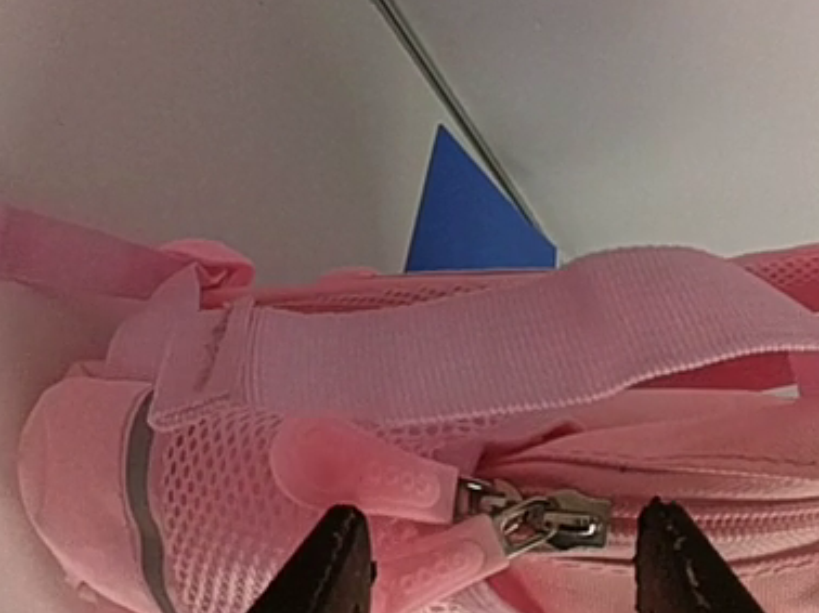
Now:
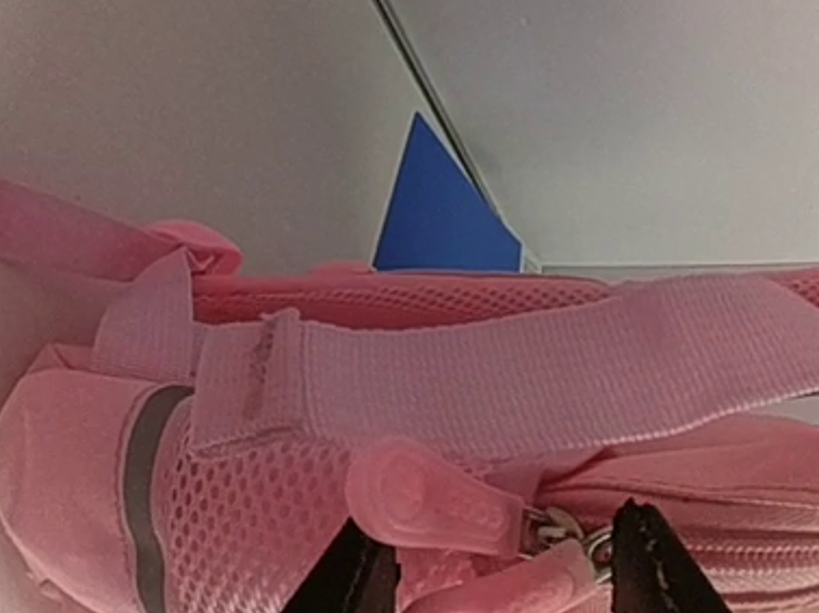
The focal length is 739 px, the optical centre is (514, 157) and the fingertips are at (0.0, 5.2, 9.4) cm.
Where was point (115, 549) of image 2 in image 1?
[124, 537]
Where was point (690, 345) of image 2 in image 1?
[613, 315]
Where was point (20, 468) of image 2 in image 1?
[43, 472]
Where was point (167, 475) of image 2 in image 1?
[160, 463]
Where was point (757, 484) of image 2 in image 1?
[692, 452]
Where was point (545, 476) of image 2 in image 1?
[489, 450]
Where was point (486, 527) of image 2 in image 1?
[412, 493]
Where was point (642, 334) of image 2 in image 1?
[570, 307]
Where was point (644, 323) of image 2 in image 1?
[572, 296]
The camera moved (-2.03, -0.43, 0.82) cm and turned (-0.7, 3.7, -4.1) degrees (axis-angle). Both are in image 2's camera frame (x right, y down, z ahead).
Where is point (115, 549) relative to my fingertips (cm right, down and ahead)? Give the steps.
In image 1: (124, 537)
Lens distortion: too large to triangulate
Estimated depth ~ 12.7 cm
Right of the camera ~ -8.5 cm
Down from the camera ~ 8.4 cm
From the fingertips = (right, down, depth) - fingertips = (-8.5, 8.4, 12.7) - (0.0, 5.2, 9.4) = (-8.5, 3.2, 3.3) cm
Would closing now pinch that exact spot? no
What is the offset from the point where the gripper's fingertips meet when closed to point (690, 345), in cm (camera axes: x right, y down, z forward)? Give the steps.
In image 1: (613, 315)
Lens distortion: small
With the camera's turn undone = (613, 315) rotated by (0.7, -3.7, 4.1) degrees = (554, 310)
Disparity in x = 554 - 690 = -136 px
Pixels from centre = 554 - 514 = 40 px
Depth = (focal length * move right - pixels from centre * move ahead) / disparity = (739 * (-2.03) - 40 * 0.82) / (-136) = (-1500.17 - 32.8) / (-136) = -1532.97 / (-136) = 11.3 cm
Right of the camera ~ 2.8 cm
Down from the camera ~ 3.0 cm
From the fingertips = (right, down, depth) - fingertips = (2.8, 3.0, 11.3) - (0.0, 5.2, 9.4) = (2.8, -2.2, 1.9) cm
Would closing now pinch that exact spot? no
